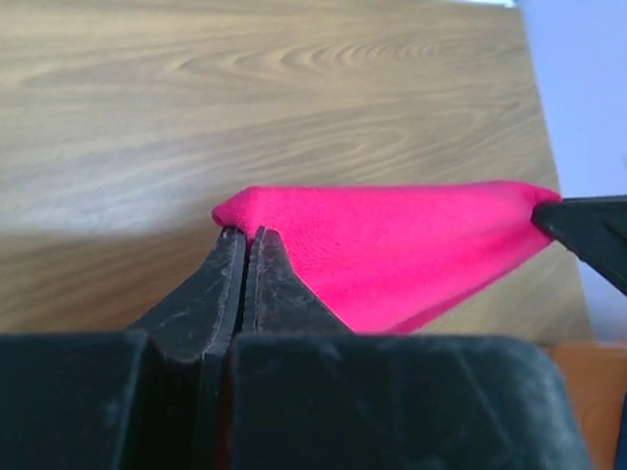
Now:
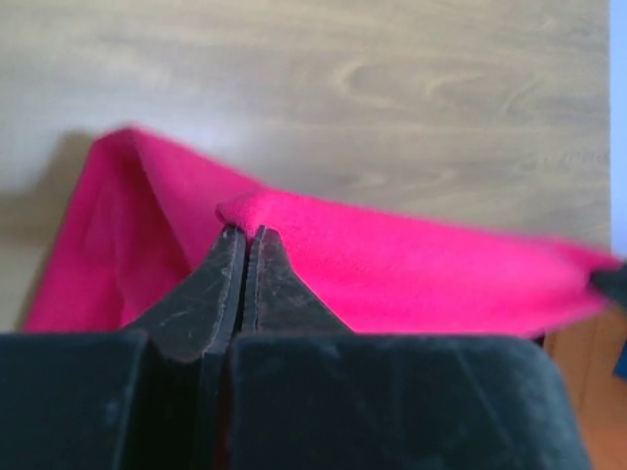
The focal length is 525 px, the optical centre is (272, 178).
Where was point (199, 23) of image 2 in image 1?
hidden
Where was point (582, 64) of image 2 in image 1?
[518, 139]
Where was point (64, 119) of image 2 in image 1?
out of view
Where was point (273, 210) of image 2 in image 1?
moved
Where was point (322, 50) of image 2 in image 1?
hidden
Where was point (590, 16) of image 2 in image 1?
[516, 86]
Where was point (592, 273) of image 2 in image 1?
moved
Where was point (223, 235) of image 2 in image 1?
on the gripper
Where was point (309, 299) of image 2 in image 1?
on the gripper
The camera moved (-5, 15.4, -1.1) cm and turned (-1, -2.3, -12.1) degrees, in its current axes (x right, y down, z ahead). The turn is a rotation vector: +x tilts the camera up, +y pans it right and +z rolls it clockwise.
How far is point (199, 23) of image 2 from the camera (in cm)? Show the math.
Match in image 1: hidden, so can't triangulate
Estimated depth ~ 29.4 cm
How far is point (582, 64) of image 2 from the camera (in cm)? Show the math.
Match in image 1: (518, 139)
Lens distortion: small
With the camera's turn undone = (518, 139) rotated by (1, 2.3, 12.1) degrees = (548, 185)
Shift in y = 185 - 64 = 121 px
Pixels from centre = 185 - 178 = 7 px
Depth = (focal length * move down - pixels from centre * move ahead) / shift = (525 * 15.4 - 7 * (-1.1)) / 121 = (8085 - (-7.7)) / 121 = 8092.7 / 121 = 66.9 cm
